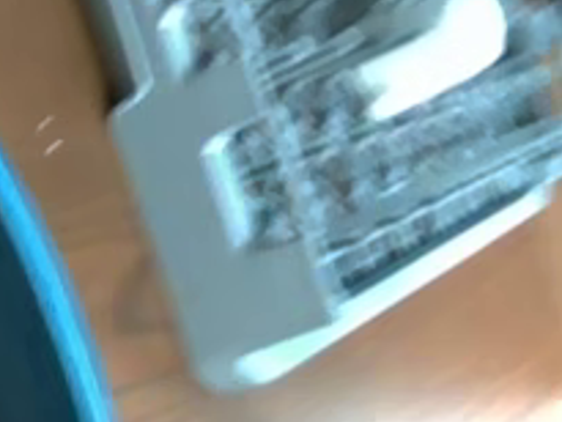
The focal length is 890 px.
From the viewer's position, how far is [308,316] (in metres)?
0.454

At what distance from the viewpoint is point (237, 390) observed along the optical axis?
0.521 meters

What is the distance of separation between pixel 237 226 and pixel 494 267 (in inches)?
17.12

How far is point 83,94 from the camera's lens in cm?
48.7

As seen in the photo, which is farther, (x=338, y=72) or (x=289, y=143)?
(x=338, y=72)

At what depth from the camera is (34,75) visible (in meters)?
0.460

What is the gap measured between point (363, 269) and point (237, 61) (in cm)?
24.6

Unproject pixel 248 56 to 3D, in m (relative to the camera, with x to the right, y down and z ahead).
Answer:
(-0.018, -0.075, 0.442)

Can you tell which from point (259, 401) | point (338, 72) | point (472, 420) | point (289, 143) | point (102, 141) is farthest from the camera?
point (472, 420)

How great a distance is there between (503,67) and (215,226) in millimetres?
432

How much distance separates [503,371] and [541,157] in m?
0.199

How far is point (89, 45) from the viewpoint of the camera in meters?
0.498

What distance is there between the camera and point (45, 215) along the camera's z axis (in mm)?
442

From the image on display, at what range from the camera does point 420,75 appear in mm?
649

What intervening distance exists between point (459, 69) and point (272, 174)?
9.48 inches

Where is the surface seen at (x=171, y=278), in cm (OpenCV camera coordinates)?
(-6.2, 3.8, 49.5)

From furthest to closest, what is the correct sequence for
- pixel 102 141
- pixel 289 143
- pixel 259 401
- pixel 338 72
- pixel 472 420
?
pixel 472 420, pixel 338 72, pixel 259 401, pixel 102 141, pixel 289 143

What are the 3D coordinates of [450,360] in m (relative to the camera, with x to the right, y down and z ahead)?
(0.131, 0.119, 0.739)

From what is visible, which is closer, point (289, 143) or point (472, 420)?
point (289, 143)

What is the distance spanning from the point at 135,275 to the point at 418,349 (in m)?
0.293

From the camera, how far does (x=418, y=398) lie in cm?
68.7

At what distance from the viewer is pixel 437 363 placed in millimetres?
722

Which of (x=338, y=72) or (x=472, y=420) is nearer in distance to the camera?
(x=338, y=72)
